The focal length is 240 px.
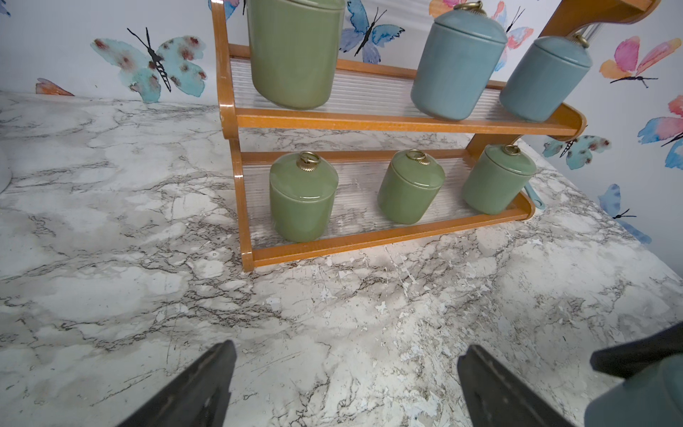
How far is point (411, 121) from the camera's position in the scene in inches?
9.73

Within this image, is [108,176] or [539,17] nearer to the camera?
[108,176]

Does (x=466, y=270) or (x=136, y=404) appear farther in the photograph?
(x=466, y=270)

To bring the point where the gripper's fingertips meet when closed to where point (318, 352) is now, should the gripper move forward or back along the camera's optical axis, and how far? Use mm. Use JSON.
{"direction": "forward", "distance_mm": 146}

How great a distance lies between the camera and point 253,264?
25.4 centimetres

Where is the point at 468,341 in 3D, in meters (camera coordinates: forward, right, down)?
(0.284, 0.147, 0.138)

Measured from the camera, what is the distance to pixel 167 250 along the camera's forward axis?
269 mm

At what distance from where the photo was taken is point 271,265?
28.5 cm

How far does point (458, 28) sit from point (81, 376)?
1.384 ft

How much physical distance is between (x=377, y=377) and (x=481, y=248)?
258 mm

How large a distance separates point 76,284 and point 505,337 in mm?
469

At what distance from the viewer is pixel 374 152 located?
1.486ft

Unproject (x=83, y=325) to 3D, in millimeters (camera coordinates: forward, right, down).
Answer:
(212, -232, 89)

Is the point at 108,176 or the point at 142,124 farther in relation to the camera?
the point at 142,124

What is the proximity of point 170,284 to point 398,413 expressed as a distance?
25.6 centimetres

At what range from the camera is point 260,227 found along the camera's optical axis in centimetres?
30.8

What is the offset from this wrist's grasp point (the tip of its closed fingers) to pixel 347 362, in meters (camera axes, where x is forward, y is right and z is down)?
(0.146, 0.002, 0.086)

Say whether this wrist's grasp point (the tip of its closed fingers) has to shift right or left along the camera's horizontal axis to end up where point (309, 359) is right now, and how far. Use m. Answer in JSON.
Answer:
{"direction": "left", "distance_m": 0.035}

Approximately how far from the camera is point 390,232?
331mm

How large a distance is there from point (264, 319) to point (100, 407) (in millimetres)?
129

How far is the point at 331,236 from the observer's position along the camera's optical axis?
328 millimetres

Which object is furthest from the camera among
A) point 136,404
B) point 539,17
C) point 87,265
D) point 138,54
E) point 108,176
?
point 539,17

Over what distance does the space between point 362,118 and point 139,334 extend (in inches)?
10.84

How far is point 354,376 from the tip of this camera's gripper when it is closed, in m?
0.17

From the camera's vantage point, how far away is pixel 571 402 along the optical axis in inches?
10.51

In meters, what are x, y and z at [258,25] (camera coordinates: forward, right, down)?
(0.176, -0.063, -0.132)

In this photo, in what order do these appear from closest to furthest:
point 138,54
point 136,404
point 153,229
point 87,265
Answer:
point 136,404
point 87,265
point 153,229
point 138,54
